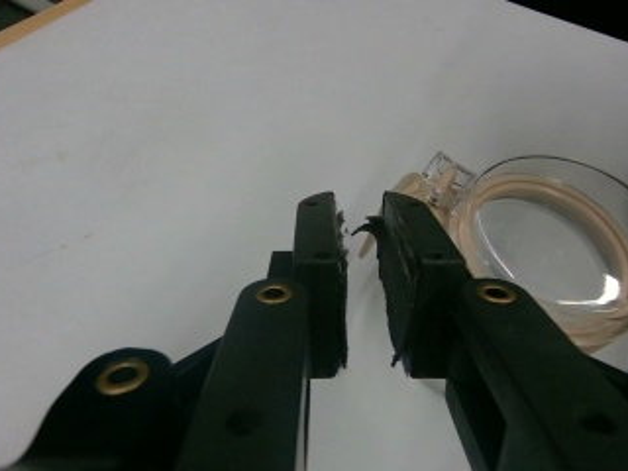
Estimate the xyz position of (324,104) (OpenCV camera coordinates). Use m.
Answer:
(0.009, -0.106, 0.347)

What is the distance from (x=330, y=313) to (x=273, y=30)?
1.261 feet

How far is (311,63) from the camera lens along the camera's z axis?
0.377 metres

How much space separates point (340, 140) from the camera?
32.5cm

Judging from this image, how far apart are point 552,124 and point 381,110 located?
0.152m

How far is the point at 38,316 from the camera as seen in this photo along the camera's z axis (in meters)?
0.230

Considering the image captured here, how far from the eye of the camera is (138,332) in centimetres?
23.0

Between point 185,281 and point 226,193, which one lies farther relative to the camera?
point 226,193

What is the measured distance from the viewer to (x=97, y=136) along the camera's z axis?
30.6 cm

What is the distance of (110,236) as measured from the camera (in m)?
0.261

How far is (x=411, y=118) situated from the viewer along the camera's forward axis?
1.142 feet

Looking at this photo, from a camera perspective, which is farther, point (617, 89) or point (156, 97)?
point (617, 89)

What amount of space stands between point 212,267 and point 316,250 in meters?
0.181

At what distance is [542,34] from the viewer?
1.460 ft

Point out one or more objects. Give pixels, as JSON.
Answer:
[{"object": "jar", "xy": [562, 244]}]

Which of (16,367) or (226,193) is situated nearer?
(16,367)

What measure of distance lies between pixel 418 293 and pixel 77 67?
36.9cm

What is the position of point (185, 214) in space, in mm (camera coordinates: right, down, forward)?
(-82, -13, 275)
